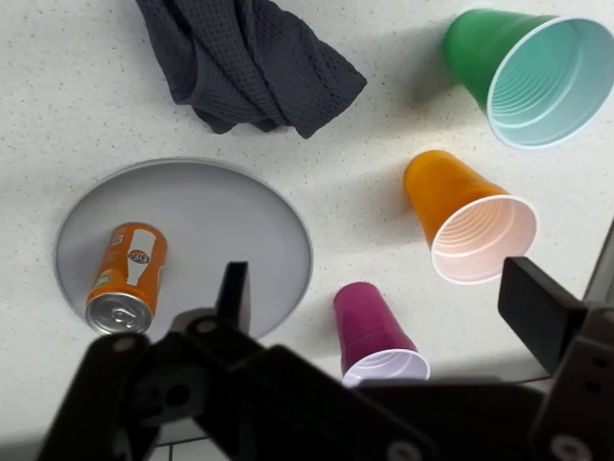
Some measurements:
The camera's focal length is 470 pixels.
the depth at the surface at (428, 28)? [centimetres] 39.8 cm
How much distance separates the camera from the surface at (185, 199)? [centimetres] 45.2 cm
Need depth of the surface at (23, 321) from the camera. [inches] 20.0 in
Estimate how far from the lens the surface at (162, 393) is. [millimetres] 104 mm
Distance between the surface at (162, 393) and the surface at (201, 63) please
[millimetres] 256 mm
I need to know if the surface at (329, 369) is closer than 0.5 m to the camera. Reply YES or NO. NO
